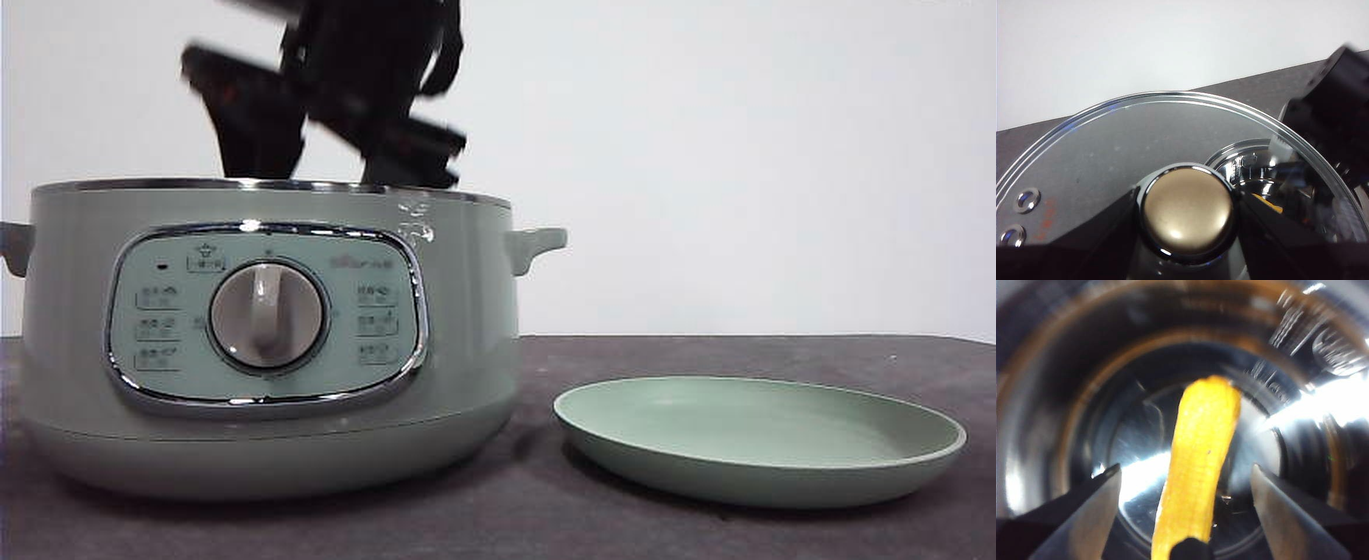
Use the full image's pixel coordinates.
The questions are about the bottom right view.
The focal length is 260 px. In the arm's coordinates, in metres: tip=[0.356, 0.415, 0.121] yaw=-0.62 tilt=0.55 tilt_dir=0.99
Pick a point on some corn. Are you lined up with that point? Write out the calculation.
Corn: at (1200, 465)
Spot straight below the gripper: (1186, 470)
Gap right in the picture ≈ 0.007 m
Gap up in the picture ≈ 0.002 m
Picture right, in the arm's axes = (cos(yaw), sin(yaw)) = (cos(-0.62), sin(-0.62)) = (0.814, -0.581)
Picture up, in the arm's axes = (-sin(yaw), cos(yaw)) = (0.581, 0.814)
Move = gap right * picture right + gap up * picture up = 0.007 * (0.814, -0.581) + 0.002 * (0.581, 0.814) = (0.007, -0.002) m
New position = tip + move = (0.356, 0.415) + (0.007, -0.002) = (0.363, 0.413) m
Length of the move = sqrt(0.007^2 + (-0.002)^2) = 0.007 m
Lined up (within 0.02 m)? 0.007 < 0.02, so yes
